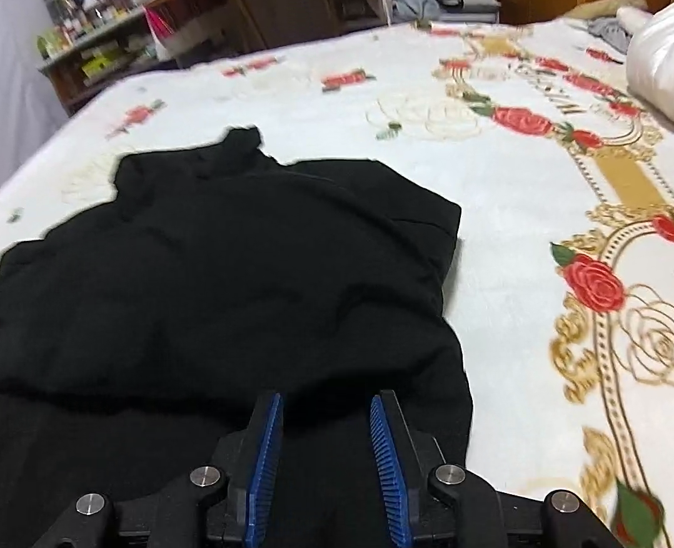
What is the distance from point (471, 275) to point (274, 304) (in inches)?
7.04

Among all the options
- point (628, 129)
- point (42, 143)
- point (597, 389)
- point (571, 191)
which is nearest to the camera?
point (597, 389)

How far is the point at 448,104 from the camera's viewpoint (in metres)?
0.542

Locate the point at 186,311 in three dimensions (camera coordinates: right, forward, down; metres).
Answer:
(-0.090, 0.218, 0.021)

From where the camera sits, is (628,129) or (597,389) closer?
(597,389)

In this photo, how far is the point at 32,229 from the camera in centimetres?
51.0

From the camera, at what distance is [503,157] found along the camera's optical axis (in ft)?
1.396

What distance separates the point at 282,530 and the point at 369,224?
7.44 inches

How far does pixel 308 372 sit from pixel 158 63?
1693 mm

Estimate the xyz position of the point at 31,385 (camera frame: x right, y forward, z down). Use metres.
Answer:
(-0.253, 0.235, 0.087)

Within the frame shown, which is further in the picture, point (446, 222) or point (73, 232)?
point (73, 232)

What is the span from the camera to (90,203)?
53.2cm

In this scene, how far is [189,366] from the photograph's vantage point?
20.6 cm

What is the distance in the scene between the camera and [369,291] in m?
0.219

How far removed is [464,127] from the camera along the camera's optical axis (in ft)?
1.591

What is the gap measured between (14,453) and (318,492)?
0.875 ft

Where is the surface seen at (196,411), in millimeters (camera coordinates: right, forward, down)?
(-91, 227, 88)

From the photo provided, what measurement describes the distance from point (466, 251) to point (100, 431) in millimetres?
336

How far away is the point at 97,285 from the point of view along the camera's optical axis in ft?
0.826

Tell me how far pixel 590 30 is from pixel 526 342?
1147 mm

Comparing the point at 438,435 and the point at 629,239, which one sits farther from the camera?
the point at 629,239

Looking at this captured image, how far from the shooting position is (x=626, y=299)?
269 millimetres

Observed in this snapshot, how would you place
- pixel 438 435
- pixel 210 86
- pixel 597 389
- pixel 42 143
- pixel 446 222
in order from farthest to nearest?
pixel 42 143 > pixel 210 86 > pixel 446 222 > pixel 597 389 > pixel 438 435
